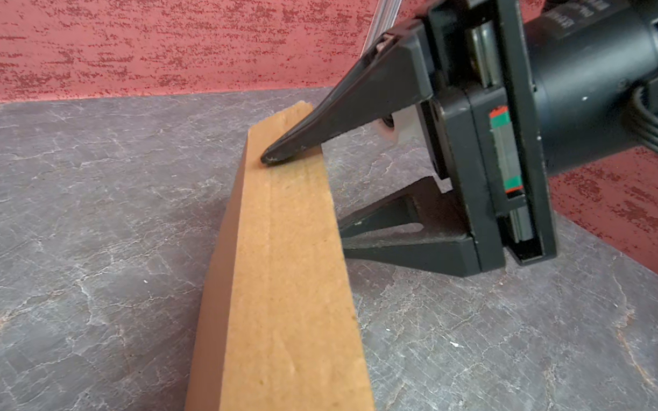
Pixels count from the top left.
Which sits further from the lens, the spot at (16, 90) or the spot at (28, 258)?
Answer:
The spot at (16, 90)
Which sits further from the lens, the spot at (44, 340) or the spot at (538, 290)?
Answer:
The spot at (538, 290)
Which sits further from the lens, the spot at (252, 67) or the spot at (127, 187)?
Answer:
The spot at (252, 67)
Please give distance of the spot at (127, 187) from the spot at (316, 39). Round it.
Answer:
Approx. 53 cm
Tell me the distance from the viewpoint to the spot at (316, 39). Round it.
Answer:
Approx. 77 cm
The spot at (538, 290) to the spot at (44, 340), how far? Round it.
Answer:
Approx. 49 cm
